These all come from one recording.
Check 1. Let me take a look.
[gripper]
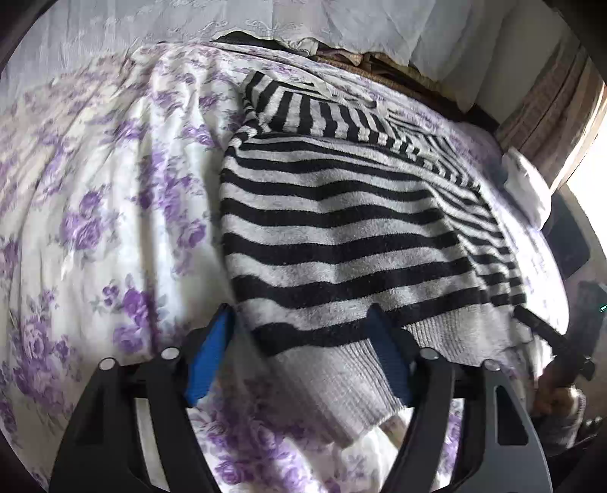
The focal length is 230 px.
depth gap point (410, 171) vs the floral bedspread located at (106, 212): 14.8 cm
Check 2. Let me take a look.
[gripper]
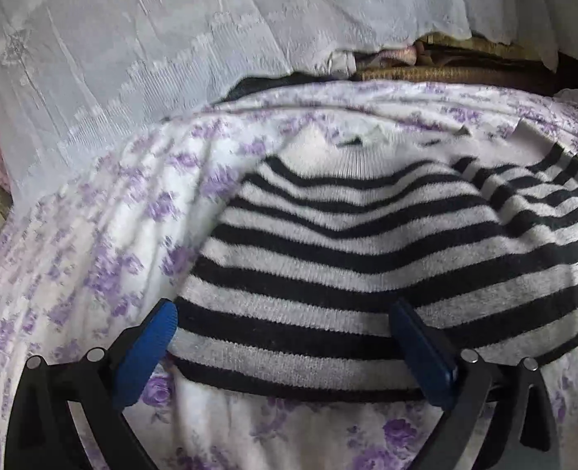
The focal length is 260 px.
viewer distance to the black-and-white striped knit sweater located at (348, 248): 15.6 cm
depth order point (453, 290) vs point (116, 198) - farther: point (116, 198)
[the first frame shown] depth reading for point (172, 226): 12.4 cm
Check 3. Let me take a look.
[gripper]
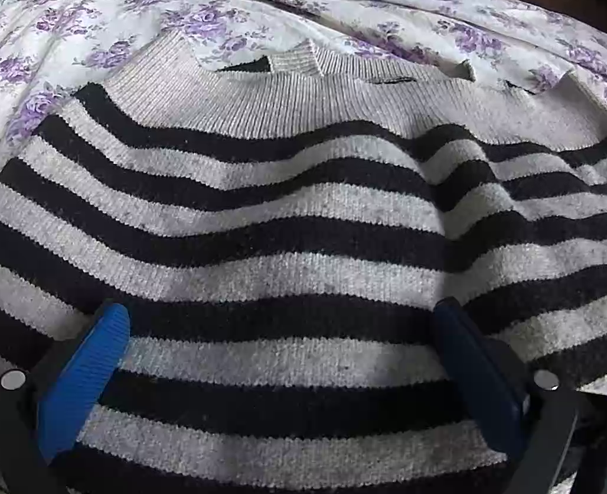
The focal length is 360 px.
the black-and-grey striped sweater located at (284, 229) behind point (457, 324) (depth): 2.9 cm
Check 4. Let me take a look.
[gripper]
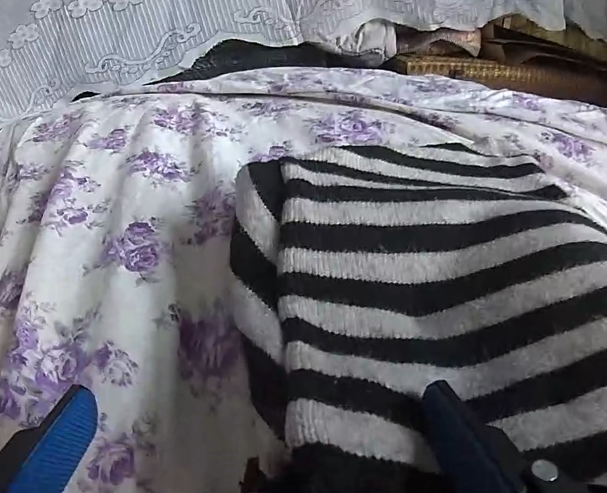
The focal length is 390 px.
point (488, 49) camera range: 54.9 cm
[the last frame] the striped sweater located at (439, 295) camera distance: 14.7 cm
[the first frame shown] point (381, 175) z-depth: 21.4 cm
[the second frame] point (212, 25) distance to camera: 40.1 cm
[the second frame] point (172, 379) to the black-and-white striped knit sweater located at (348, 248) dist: 13.3 cm
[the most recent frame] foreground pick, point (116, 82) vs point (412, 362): point (412, 362)
